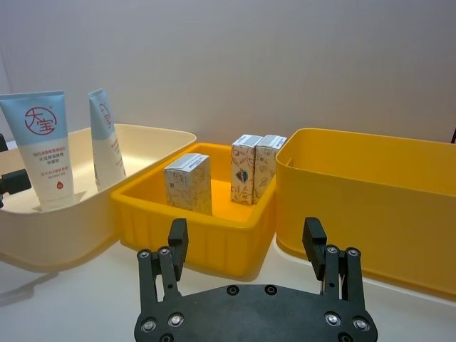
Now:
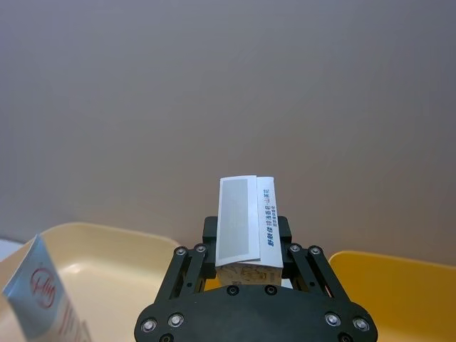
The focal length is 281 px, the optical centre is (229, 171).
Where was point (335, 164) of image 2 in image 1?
[305, 57]
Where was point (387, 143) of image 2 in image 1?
[339, 37]
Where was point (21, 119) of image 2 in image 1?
[89, 40]
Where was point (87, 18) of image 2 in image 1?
out of view
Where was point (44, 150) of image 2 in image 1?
[103, 65]
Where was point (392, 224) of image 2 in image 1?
[346, 104]
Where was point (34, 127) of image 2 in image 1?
[98, 46]
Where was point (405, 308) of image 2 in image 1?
[355, 172]
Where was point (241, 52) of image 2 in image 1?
out of view
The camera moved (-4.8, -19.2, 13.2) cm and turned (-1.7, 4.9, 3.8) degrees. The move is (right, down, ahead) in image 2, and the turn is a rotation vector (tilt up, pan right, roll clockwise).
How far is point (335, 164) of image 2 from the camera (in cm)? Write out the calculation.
Match in image 1: (305, 57)
Lens distortion: small
Corrected for the turn = (305, 57) rotated by (1.7, -4.9, -3.8) degrees = (273, 45)
Parallax in y = 45 - 164 = -119 px
Pixels from centre = 45 - 171 = -126 px
Depth = (focal length × move down - pixels from centre × move ahead) / parallax = (281 × (-19.2) - (-126) × 13.2) / (-119) = (-5395.2 - (-1663.2)) / (-119) = -3732 / (-119) = 31.4 cm
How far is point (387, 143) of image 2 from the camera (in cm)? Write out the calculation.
Match in image 1: (339, 37)
Lens distortion: small
Corrected for the turn = (339, 37) rotated by (1.7, -4.9, -3.8) degrees = (304, 24)
Parallax in y = 24 - 143 = -119 px
Pixels from centre = 24 - 171 = -147 px
Depth = (focal length × move down - pixels from centre × move ahead) / parallax = (281 × (-19.2) - (-147) × 13.2) / (-119) = (-5395.2 - (-1940.4)) / (-119) = -3454.8 / (-119) = 29.0 cm
